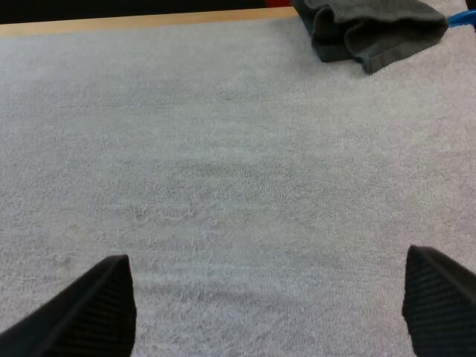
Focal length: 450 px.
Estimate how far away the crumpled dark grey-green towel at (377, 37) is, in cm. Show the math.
Physical size ≈ 16.2 cm
Opposite edges: (311, 37), (441, 37)
Size in the image = 441 - 311 = 130 px
Distance = focal length × physical size / size in the image = 450 × 16.2 / 130 = 56.1 cm
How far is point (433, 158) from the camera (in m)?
0.436
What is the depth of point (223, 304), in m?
0.359
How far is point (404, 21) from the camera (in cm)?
54.1
